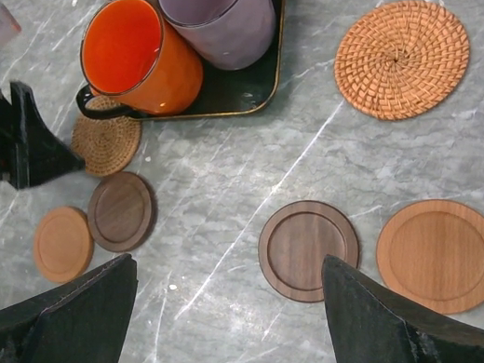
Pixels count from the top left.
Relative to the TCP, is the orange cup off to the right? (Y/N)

N

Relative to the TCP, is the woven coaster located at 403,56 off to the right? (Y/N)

Y

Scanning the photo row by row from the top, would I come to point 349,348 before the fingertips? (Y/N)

N

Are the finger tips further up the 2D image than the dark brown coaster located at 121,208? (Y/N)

N

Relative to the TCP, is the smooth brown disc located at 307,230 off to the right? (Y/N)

Y

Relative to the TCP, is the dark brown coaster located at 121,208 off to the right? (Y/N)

N

